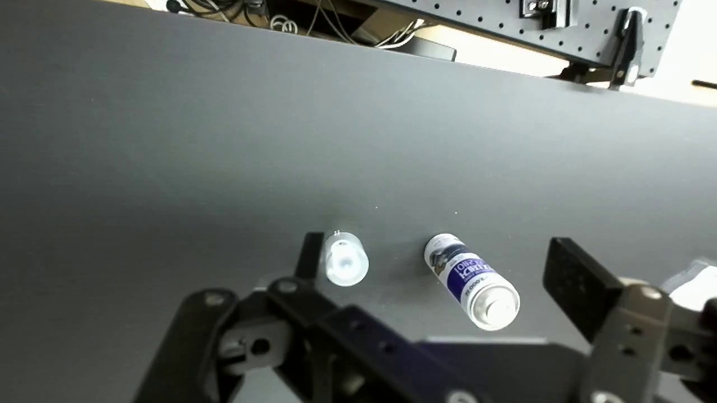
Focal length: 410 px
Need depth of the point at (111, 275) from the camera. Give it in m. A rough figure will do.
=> The depth is 0.55 m.
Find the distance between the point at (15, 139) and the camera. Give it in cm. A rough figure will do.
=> Close to 49 cm.
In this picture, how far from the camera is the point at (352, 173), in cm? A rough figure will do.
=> About 57 cm from the camera.
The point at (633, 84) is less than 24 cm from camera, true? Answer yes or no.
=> No
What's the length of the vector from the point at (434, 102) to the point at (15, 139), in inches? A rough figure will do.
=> Best guess: 20 in.
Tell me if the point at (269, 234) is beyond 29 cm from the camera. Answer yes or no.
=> Yes
